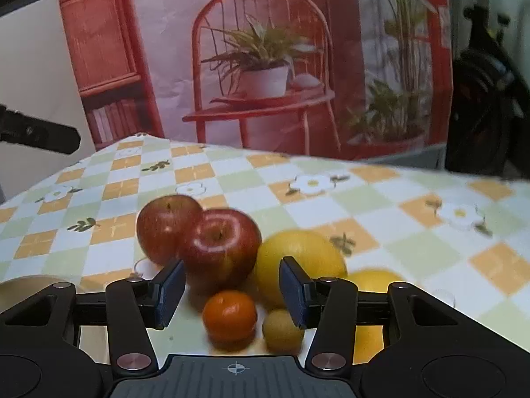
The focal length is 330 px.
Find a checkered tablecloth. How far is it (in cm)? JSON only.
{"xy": [403, 214], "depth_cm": 30.0}
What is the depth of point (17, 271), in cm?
30.6
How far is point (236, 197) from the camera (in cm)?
38.7
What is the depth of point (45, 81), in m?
1.036
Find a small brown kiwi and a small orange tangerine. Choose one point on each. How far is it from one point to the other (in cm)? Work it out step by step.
Small brown kiwi: pixel (283, 329), depth ≈ 18.4 cm
Small orange tangerine: pixel (230, 316), depth ≈ 19.6 cm
Offset in the image plane ≈ 3.2 cm
Depth offset = 19.6 − 18.4 = 1.2 cm
Total distance = √(offset in the image plane² + depth offset²) = √(3.2² + 1.2²) = 3.4 cm
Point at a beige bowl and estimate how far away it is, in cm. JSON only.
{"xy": [13, 287], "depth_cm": 24.2}
